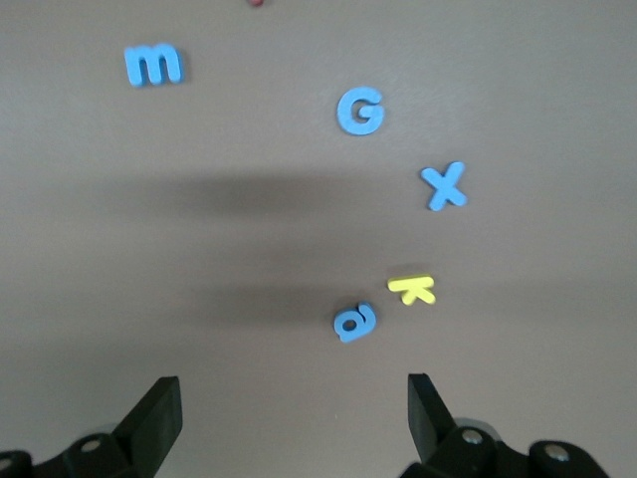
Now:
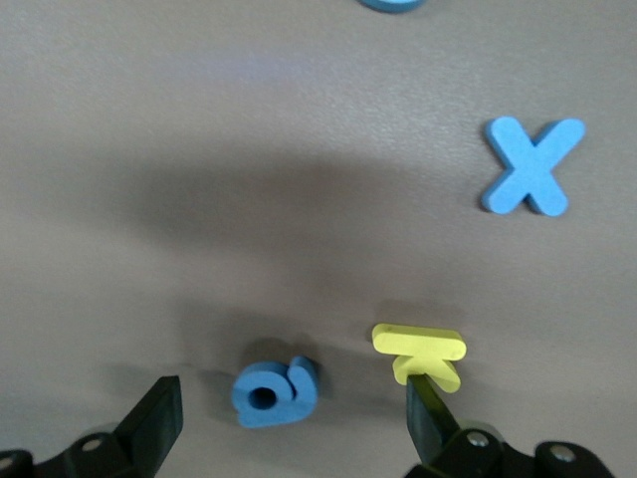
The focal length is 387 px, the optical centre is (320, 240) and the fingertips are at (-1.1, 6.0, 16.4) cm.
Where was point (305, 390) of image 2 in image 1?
[369, 316]
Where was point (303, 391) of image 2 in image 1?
[368, 317]
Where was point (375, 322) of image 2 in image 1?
[388, 276]
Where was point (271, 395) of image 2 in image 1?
[353, 323]
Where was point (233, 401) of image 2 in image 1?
[335, 330]
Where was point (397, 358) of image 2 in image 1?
[402, 292]
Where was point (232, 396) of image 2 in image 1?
[334, 328]
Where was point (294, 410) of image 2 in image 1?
[366, 327]
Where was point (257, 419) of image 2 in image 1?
[349, 336]
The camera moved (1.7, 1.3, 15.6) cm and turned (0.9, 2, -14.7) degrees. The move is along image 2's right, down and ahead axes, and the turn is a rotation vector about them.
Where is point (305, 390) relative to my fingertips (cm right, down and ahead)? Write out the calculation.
Same point in image 1: (369, 316)
Lens distortion: small
With the camera's turn undone = (369, 316) rotated by (-0.9, -2, 14.7) degrees = (334, 330)
Parallax in y = 330 - 390 = -60 px
Pixels from centre = 330 - 240 = 90 px
Depth = (focal length * move down - pixels from centre * move ahead) / parallax = (387 * 1.3 - 90 * 15.6) / (-60) = (503.1 - 1404) / (-60) = -900.9 / (-60) = 15.0 cm
Right of the camera = (x - centre x) * depth / focal length = (305 - 320) * 15.0 / 387 = -0.6 cm
Down from the camera = (y - centre y) * depth / focal length = (390 - 240) * 15.0 / 387 = 5.8 cm
From the fingertips = (right, down, depth) - fingertips = (-0.6, 5.8, 15.0) - (-1.1, 6.0, 16.4) = (0.5, -0.2, -1.4) cm
Between the fingers? yes
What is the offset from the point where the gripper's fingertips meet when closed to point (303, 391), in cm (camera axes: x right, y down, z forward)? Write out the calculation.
Same point in image 1: (368, 317)
Lens distortion: small
With the camera's turn undone = (368, 317) rotated by (-0.9, -2, 14.7) degrees = (333, 331)
Parallax in y = 331 - 391 = -60 px
Pixels from centre = 331 - 240 = 91 px
Depth = (focal length * move down - pixels from centre * move ahead) / parallax = (387 * 1.3 - 91 * 15.6) / (-60) = (503.1 - 1419.6) / (-60) = -916.5 / (-60) = 15.3 cm
Right of the camera = (x - centre x) * depth / focal length = (303 - 320) * 15.3 / 387 = -0.7 cm
Down from the camera = (y - centre y) * depth / focal length = (391 - 240) * 15.3 / 387 = 6.0 cm
From the fingertips = (right, down, depth) - fingertips = (-0.7, 6.0, 15.3) - (-1.1, 6.0, 16.4) = (0.4, 0.0, -1.1) cm
Between the fingers? yes
